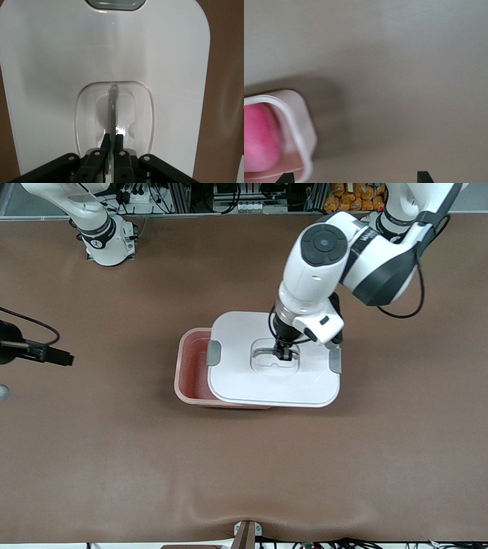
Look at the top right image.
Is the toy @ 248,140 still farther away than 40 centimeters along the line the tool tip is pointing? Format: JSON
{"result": false}

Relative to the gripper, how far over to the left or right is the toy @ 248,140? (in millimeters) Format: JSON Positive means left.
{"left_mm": 273}

